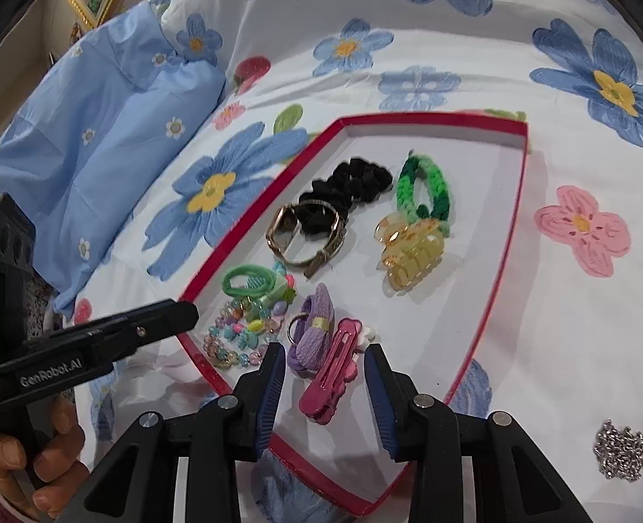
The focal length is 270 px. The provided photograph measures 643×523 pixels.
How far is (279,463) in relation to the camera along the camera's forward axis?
0.388 ft

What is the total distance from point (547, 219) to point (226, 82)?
67.7 cm

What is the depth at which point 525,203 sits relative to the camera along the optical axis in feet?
0.495

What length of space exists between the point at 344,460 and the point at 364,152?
26.5 centimetres

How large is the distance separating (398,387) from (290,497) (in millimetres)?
94

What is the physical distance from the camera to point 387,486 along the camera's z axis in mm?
92

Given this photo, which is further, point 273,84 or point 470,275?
point 273,84

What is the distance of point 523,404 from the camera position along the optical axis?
0.293ft

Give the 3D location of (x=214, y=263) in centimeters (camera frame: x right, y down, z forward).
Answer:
(-9.5, 0.1, 23.1)

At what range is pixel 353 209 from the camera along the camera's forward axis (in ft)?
0.724

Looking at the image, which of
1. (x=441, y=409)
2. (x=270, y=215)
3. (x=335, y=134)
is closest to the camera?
(x=441, y=409)

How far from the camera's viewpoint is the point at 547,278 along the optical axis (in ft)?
0.385

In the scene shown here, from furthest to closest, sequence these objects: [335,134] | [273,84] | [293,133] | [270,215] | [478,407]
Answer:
[273,84] → [293,133] → [335,134] → [270,215] → [478,407]

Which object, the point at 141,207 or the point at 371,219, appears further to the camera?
the point at 141,207

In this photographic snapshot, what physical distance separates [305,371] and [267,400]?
71mm

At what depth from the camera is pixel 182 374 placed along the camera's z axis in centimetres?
18.6

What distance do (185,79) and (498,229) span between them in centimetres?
67.9

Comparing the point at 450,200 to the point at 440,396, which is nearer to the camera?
the point at 440,396

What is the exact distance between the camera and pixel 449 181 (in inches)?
7.61

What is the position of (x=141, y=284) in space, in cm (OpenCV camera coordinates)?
(-21.9, 2.4, 27.7)

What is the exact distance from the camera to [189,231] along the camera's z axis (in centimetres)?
31.7

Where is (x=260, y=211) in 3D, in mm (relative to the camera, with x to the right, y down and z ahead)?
(-58, -48, 253)

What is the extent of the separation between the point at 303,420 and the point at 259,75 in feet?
1.970
